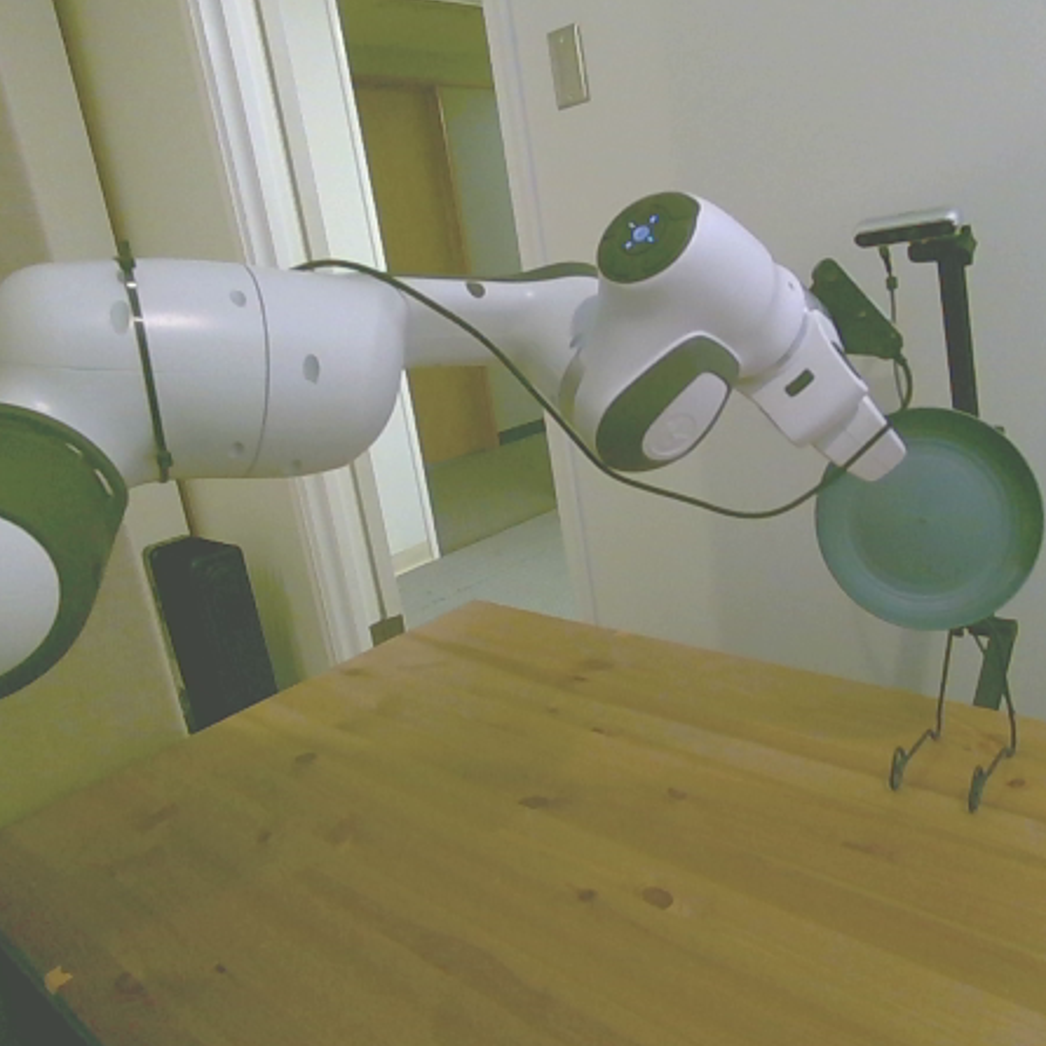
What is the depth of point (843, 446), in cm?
64.0
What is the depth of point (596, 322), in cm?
57.7
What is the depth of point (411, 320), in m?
0.564
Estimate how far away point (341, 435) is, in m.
0.466
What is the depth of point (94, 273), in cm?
40.7
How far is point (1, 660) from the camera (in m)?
0.341
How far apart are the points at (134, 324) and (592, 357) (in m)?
0.270
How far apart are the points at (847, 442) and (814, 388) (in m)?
0.048
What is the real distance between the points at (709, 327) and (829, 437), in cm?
12.9
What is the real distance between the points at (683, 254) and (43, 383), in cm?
33.3
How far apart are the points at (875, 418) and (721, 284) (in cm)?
15.6
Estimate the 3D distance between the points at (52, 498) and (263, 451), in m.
0.108
